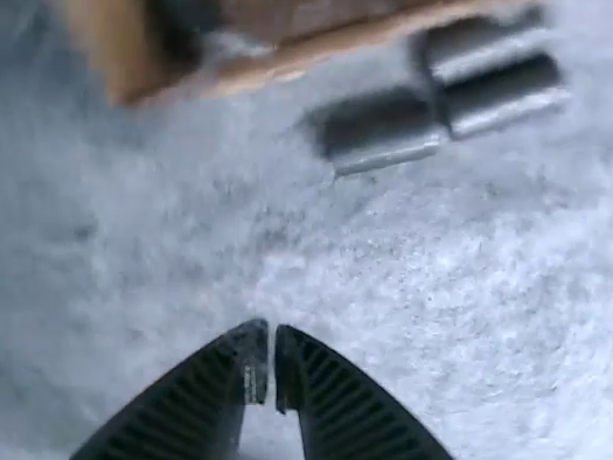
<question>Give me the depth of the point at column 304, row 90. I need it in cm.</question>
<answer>18.1 centimeters</answer>
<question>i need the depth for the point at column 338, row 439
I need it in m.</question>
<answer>0.092 meters</answer>
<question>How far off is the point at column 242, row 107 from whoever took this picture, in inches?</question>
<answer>7.2 inches</answer>
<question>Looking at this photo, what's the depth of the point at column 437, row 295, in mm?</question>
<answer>204 millimeters</answer>
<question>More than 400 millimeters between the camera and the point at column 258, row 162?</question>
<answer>no</answer>
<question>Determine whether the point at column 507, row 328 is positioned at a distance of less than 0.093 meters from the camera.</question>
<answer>no</answer>
